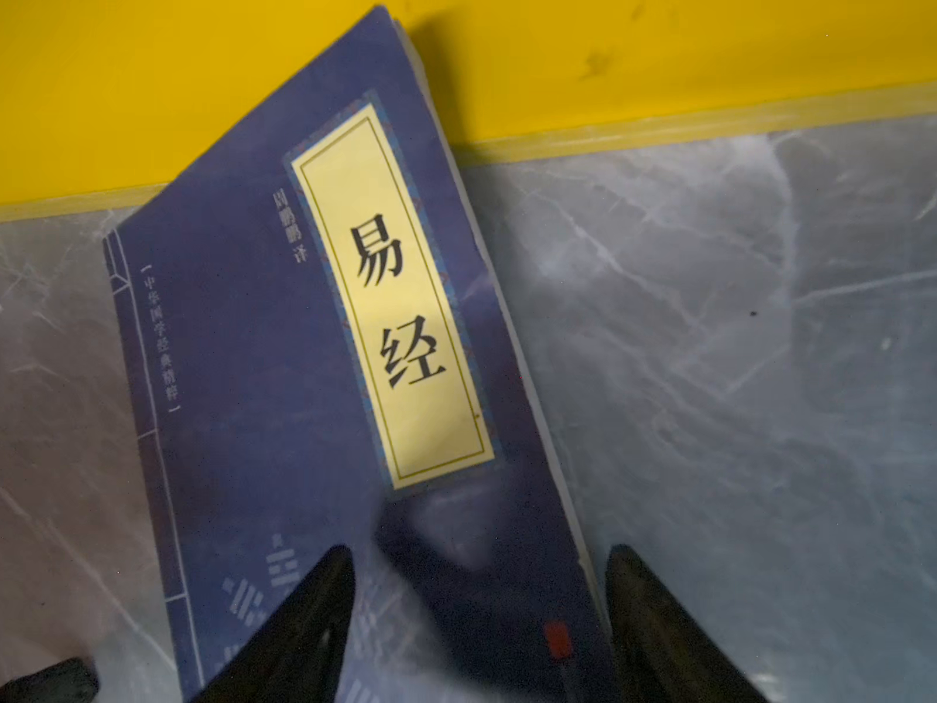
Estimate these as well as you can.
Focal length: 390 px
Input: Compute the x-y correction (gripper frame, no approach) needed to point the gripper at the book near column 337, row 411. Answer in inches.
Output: In the tool frame, pointing the fingers straight at the book near column 337, row 411 calls for a shift of 1.5 inches left and 0.8 inches up.
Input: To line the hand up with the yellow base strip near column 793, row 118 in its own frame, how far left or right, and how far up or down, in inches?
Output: In the tool frame, pointing the fingers straight at the yellow base strip near column 793, row 118 calls for a shift of 3.2 inches right and 3.5 inches up.
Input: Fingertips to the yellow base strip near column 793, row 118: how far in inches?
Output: I estimate 5.2 inches.
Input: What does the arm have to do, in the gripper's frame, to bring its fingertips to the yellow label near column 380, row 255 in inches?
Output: About 1.0 inches left, 2.3 inches up and 1.7 inches forward.
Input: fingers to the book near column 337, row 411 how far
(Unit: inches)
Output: About 2.1 inches straight-line.
